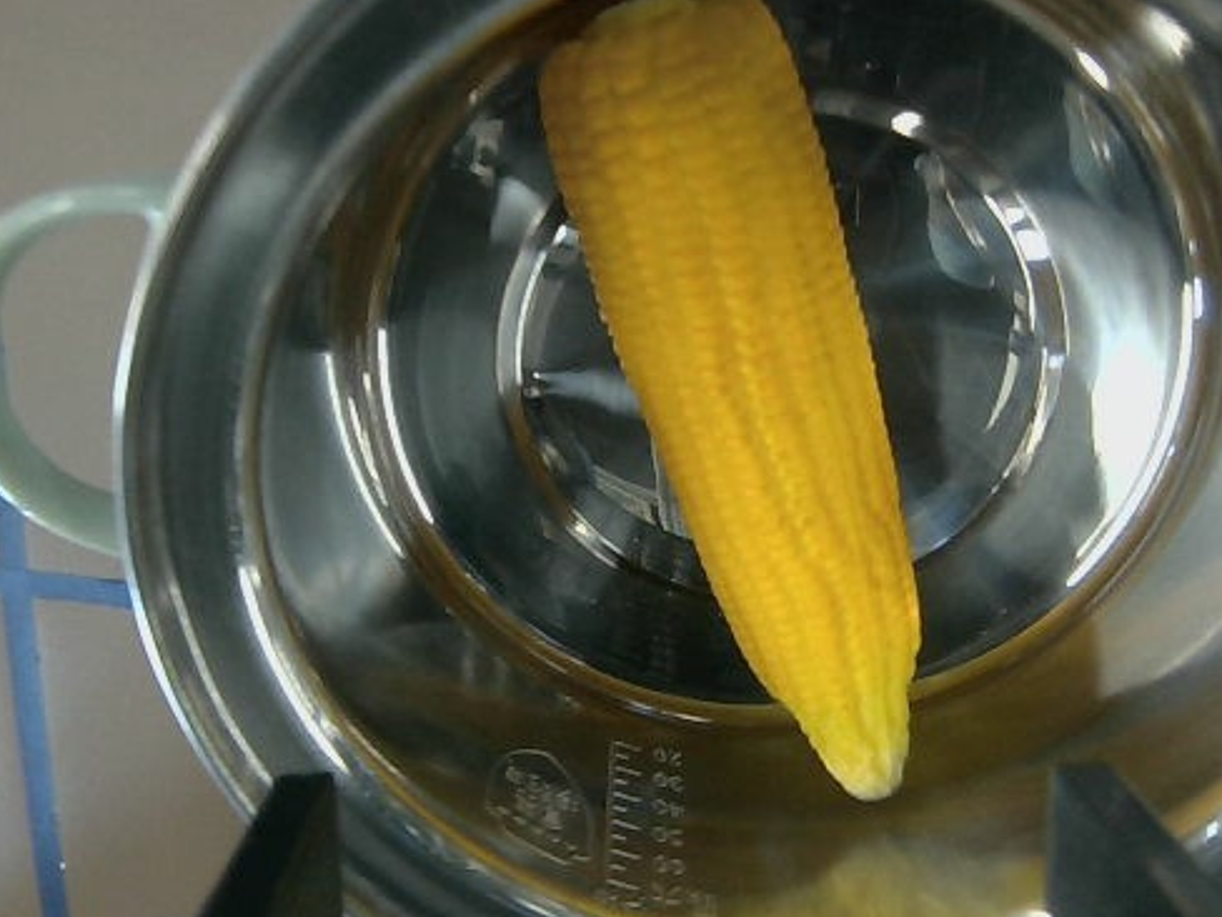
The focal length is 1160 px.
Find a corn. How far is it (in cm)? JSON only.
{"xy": [682, 144], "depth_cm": 20.5}
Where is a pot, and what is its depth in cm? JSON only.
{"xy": [1083, 18], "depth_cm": 22.0}
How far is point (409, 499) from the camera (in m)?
0.271
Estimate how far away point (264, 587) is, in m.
0.206
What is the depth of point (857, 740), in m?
0.250
